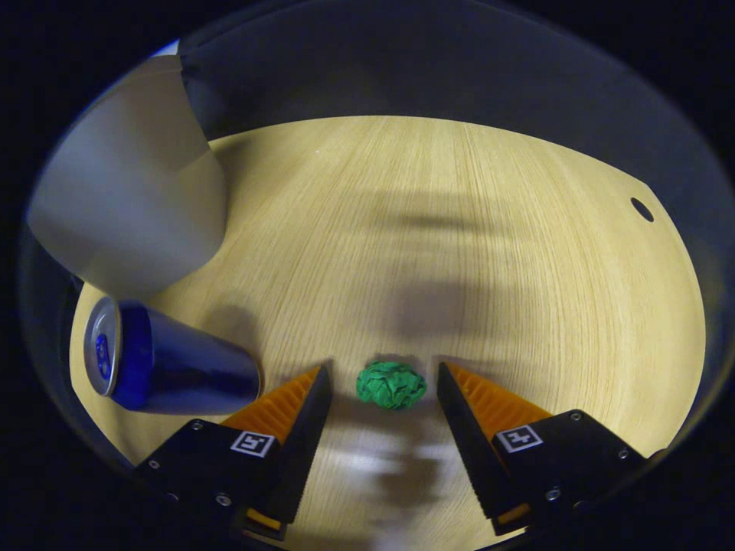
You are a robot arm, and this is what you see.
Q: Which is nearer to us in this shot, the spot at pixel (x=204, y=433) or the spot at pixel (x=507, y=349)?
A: the spot at pixel (x=204, y=433)
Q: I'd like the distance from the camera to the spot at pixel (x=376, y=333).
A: 16.1 cm
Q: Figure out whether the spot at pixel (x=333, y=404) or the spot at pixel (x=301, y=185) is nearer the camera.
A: the spot at pixel (x=333, y=404)
